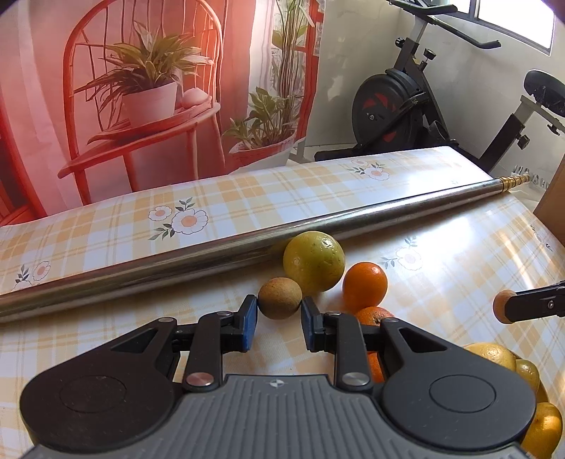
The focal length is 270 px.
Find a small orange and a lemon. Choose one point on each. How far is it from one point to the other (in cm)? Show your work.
Small orange: pixel (366, 282), depth ≈ 18.5 cm
Lemon: pixel (313, 258), depth ≈ 18.5 cm
Gap in the image plane ≈ 4.4 cm
Depth gap = 18.5 - 18.5 = 0.0 cm
Distance = √(gap in the image plane² + depth gap²) = √(4.4² + 0.0²) = 4.4 cm
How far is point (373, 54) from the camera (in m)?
1.131
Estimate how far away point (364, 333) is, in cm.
9.4
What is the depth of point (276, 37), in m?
0.643
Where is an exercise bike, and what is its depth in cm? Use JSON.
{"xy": [393, 102], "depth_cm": 99.7}
